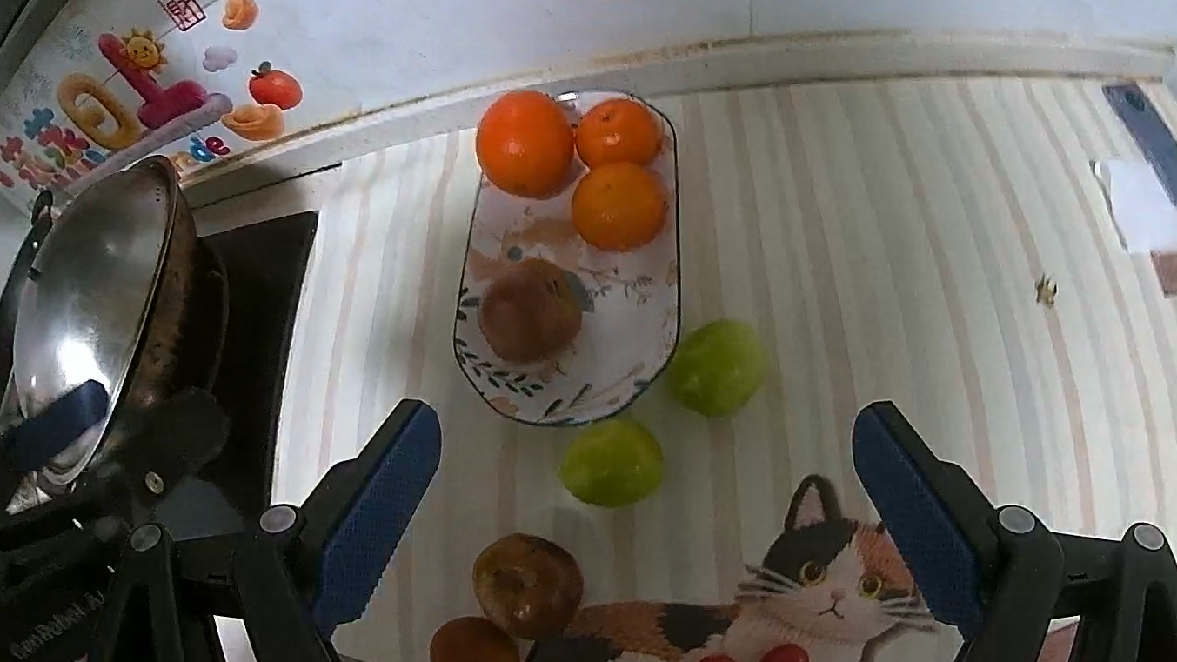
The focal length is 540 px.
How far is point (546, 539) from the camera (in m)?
0.31
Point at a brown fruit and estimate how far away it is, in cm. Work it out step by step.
Pixel: (529, 310)
Endpoints: (483, 332), (579, 290)
Size in the image = sqrt((579 - 483)^2 + (332 - 290)^2) = 105 px
True size ≈ 6.7 cm
Depth = focal length * true size / size in the image = 540 * 6.7 / 105 = 34.5 cm
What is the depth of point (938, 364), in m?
0.32
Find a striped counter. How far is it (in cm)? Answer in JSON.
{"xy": [910, 275], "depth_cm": 35.3}
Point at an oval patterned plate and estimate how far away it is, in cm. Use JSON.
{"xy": [658, 353], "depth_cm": 33.3}
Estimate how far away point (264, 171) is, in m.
0.49
